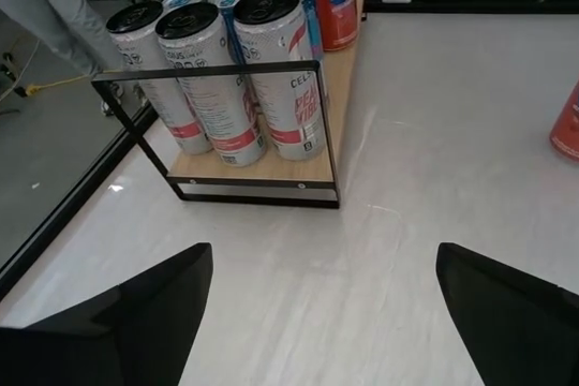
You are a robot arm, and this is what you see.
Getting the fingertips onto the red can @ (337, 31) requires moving 5.1 centimeters to the right, 10.4 centimeters up and 39.9 centimeters forward.
